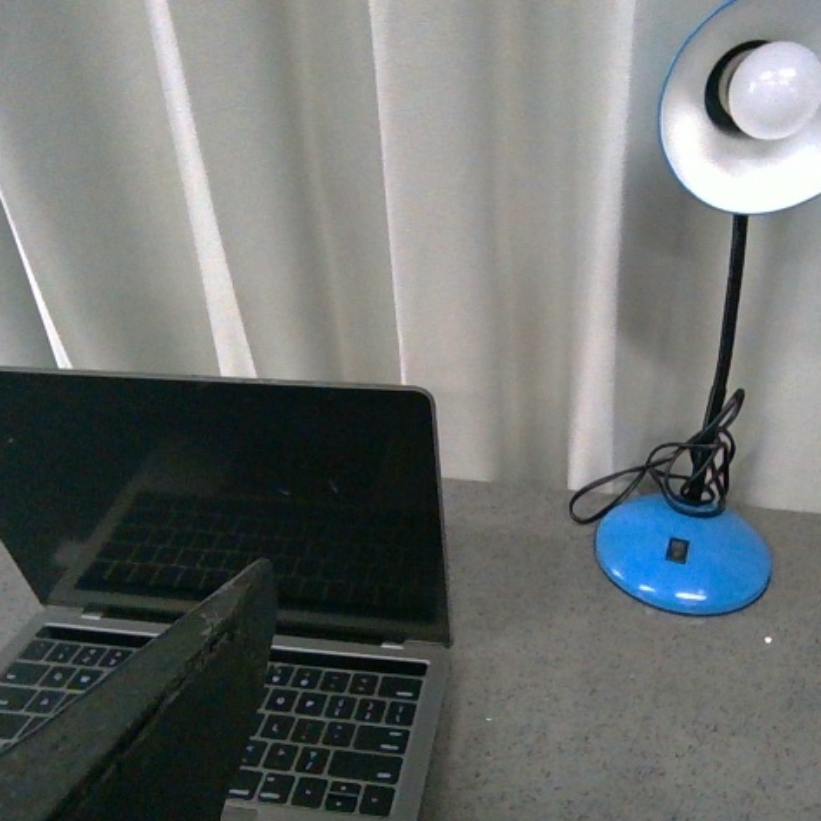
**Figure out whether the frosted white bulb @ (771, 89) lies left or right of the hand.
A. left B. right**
B. right

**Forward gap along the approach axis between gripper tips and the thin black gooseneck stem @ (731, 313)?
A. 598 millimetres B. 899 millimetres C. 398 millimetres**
C. 398 millimetres

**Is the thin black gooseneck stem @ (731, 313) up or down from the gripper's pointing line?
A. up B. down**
B. down

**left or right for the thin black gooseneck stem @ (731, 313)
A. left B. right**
B. right

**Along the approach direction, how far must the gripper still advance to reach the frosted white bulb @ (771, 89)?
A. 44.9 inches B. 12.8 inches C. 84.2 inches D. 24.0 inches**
B. 12.8 inches

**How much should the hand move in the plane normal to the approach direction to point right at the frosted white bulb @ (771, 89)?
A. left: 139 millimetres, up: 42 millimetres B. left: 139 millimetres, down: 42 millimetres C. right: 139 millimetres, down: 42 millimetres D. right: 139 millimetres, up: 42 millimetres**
D. right: 139 millimetres, up: 42 millimetres

